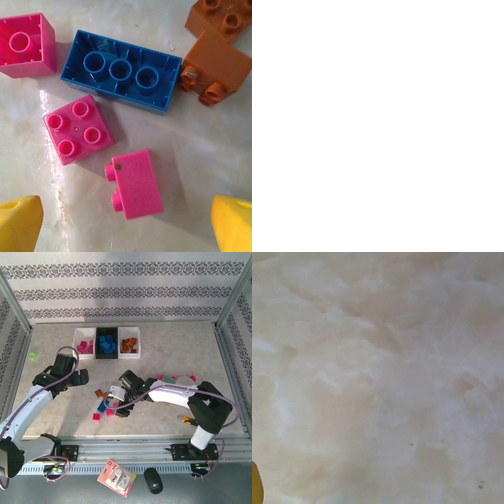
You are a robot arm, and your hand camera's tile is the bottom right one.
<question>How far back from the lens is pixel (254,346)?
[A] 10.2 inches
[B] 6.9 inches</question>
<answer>A</answer>
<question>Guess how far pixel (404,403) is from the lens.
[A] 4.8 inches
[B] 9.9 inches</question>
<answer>B</answer>
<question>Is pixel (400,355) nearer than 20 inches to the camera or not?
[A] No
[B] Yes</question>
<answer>B</answer>
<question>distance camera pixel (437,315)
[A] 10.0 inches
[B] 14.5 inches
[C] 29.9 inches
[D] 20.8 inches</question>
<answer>A</answer>
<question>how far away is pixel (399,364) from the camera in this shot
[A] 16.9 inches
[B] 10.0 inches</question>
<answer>B</answer>
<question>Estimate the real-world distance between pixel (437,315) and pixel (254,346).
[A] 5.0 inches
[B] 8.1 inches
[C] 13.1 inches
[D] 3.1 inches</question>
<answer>A</answer>
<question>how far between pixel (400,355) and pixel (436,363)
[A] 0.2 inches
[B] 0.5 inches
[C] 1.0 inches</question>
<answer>C</answer>
